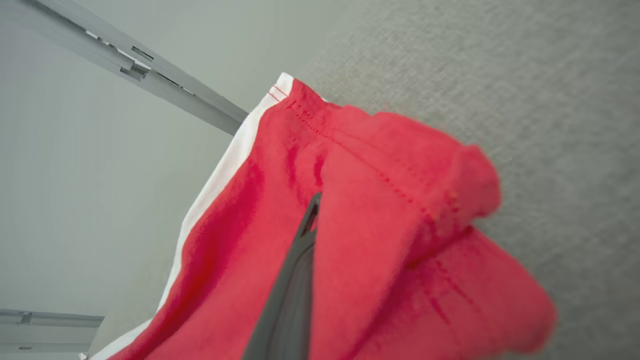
Is point (54, 38) set back farther from the camera than point (129, 193)?
Answer: no
How far is point (174, 181) from me, looking through this camera?
Answer: Roughly 63.4cm.
Depth-wise, how much farther is point (76, 275) than point (204, 51)?
Answer: Depth difference is 25.5cm.
